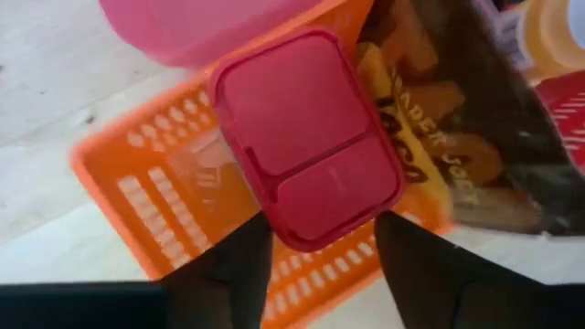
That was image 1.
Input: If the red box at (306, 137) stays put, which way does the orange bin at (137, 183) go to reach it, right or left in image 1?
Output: right
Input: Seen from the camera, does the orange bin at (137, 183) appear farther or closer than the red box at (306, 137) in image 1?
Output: farther
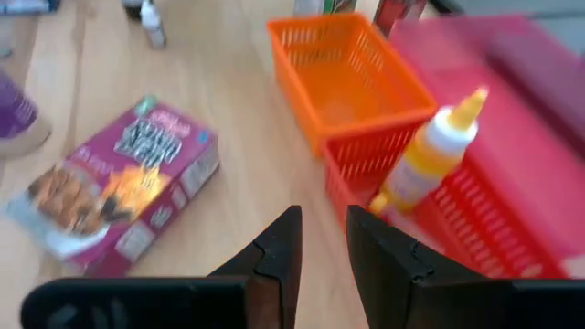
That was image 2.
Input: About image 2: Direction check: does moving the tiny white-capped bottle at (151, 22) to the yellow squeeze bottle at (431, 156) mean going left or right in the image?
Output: right
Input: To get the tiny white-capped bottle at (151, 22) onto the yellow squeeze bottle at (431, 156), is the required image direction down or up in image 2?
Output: down
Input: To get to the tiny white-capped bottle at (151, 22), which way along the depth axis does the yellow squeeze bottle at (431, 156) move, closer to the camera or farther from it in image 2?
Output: farther
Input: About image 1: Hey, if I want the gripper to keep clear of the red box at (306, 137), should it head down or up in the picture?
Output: down
